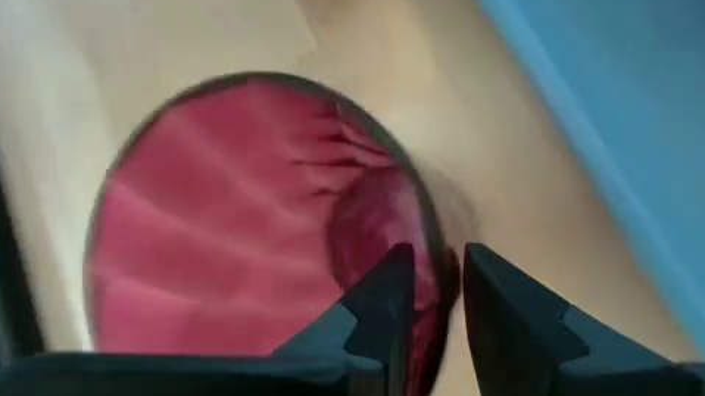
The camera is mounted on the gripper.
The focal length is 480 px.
The range from the camera to the surface at (507,380) is 7 centimeters.
Seen from the camera, the surface at (507,105) lies at a depth of 19 centimeters.
Comparing how far the surface at (589,83) and the surface at (40,296) are from the camera, the farther is the surface at (40,296).
Measured point to point, the surface at (40,296) and the surface at (589,83) are 33 centimeters apart.
